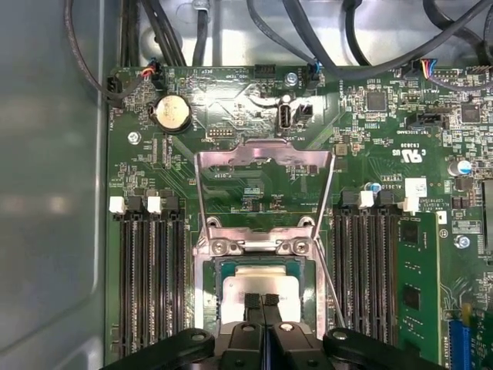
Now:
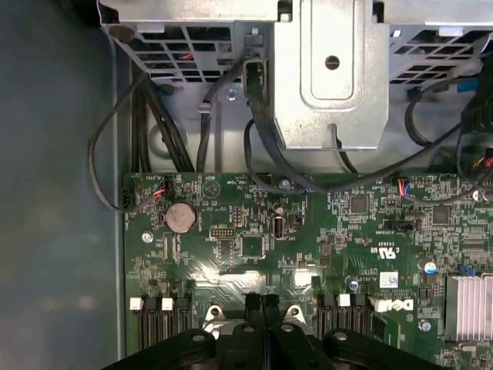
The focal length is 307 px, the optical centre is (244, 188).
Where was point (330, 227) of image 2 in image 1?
[345, 126]
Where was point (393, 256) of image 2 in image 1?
[419, 159]
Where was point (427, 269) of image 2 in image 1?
[461, 169]
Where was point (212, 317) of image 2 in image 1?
[209, 233]
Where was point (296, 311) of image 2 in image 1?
[308, 223]
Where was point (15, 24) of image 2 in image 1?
out of view
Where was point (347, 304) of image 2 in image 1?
[371, 203]
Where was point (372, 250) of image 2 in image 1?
[394, 152]
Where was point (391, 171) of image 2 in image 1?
[412, 54]
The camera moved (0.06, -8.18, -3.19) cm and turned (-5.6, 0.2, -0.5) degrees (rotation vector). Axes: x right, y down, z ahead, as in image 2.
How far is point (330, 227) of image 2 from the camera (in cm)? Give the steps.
In image 1: (345, 126)
Lens distortion: small
With the camera's turn undone = (345, 126) rotated by (5.6, -0.2, 0.5) degrees = (347, 95)
Disparity in y = 95 − 227 = -132 px
Pixels from centre = 95 − 188 = -93 px
Depth = (focal length × move down − pixels from centre × move ahead) / disparity = (307 × (-8.18) − (-93) × (-3.19)) / (-132) = (-2511.26 − 296.67) / (-132) = -2807.93 / (-132) = 21.3 cm
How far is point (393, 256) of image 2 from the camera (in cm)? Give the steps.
In image 1: (419, 159)
Lens distortion: small
With the camera's turn undone = (419, 159) rotated by (5.6, -0.2, 0.5) degrees = (420, 130)
Disparity in y = 130 − 256 = -126 px
Pixels from centre = 130 − 188 = -58 px
Depth = (focal length × move down − pixels from centre × move ahead) / disparity = (307 × (-8.18) − (-58) × (-3.19)) / (-126) = (-2511.26 − 185.02) / (-126) = -2696.28 / (-126) = 21.4 cm
